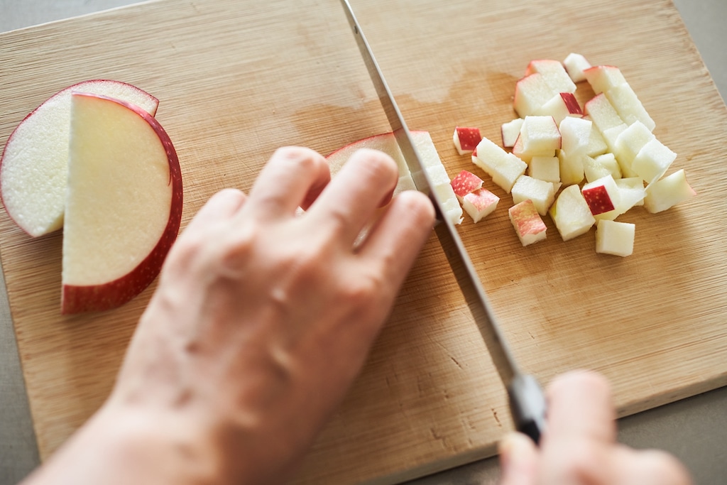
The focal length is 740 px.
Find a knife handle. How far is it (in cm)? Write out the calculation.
Pixel: (527, 405)
Edges: (520, 373), (537, 444)
Apparent span = √((537 − 520)² + (444 − 373)²) = 73 px
Physical span ≈ 2.1 cm
Depth = focal length × physical span ÷ apparent span = 740 × 2.1 ÷ 73 = 21.3 cm
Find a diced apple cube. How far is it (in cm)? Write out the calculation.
Pixel: (631, 145)
Edges: (621, 169), (641, 123)
Apparent span = √((641 − 621)² + (169 − 123)²) = 50 px
Physical span ≈ 2.1 cm
Depth = focal length × physical span ÷ apparent span = 740 × 2.1 ÷ 50 = 31.1 cm
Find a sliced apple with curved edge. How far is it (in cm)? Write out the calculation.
Pixel: (116, 204)
Edges: (108, 308), (123, 101)
Apparent span = √((123 − 108)² + (308 − 101)²) = 208 px
Physical span ≈ 7.6 cm
Depth = focal length × physical span ÷ apparent span = 740 × 7.6 ÷ 208 = 27.0 cm
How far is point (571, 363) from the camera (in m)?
0.27
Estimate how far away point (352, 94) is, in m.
0.31
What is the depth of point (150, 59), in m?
0.31
